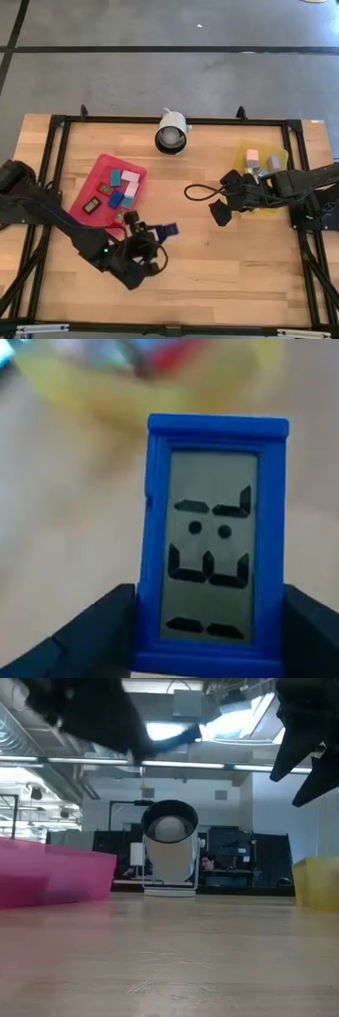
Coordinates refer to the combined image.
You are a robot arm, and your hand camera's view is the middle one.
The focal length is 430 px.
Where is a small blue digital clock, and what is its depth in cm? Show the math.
Location: (217, 538)
Edges: (207, 677), (218, 417)
Size in the image = sqrt((218 - 207)^2 + (677 - 417)^2) = 260 px
Real size ≈ 6.1 cm
Depth = focal length * real size / size in the image = 430 * 6.1 / 260 = 10.1 cm
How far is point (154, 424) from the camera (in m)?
0.105
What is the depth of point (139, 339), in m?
0.421
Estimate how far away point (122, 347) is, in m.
0.427
